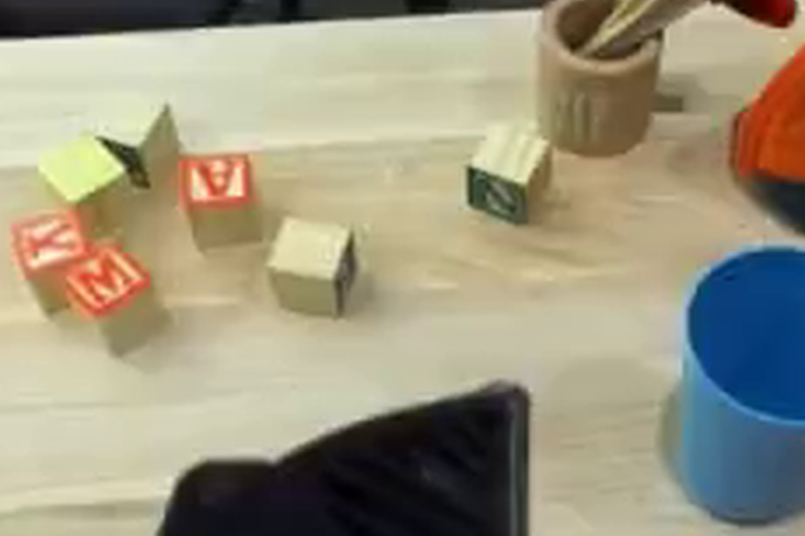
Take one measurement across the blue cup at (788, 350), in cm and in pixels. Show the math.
Actual size ≈ 11.4 cm
Edge pixels: (763, 525), (803, 247)
Size in pixels = √((803 − 763)² + (525 − 247)²) = 281 px
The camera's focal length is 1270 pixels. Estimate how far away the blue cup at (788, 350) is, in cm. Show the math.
Depth = focal length × actual size / size in pixels = 1270 × 11.4 / 281 = 51.5 cm
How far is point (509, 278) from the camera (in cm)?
58.6
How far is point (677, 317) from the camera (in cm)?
57.7
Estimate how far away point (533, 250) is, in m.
0.596
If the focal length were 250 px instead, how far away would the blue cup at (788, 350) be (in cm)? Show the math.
Depth = focal length × actual size / size in pixels = 250 × 11.4 / 281 = 10.1 cm
